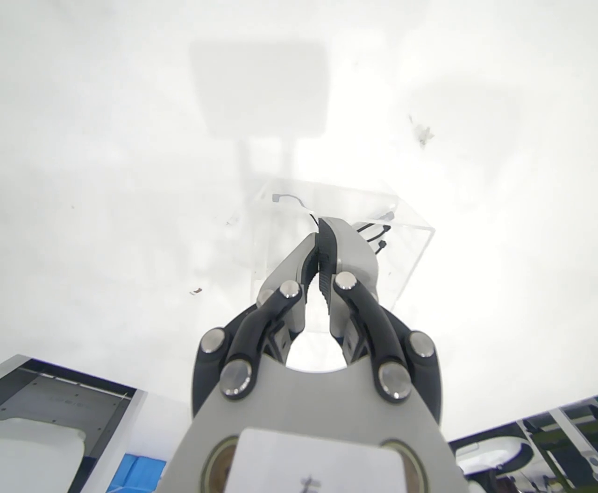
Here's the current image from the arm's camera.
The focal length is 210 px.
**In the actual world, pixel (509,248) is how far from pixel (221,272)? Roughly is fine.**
233 millimetres

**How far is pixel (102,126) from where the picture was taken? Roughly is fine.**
115 millimetres

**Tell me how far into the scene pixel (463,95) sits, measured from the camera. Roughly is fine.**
114 millimetres

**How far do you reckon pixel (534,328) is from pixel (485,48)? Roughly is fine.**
266 millimetres

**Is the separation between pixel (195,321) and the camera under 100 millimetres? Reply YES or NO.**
NO

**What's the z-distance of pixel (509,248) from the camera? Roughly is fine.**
166 millimetres

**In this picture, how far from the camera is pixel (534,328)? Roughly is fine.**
218 millimetres

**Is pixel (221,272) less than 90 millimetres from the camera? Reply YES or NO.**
NO

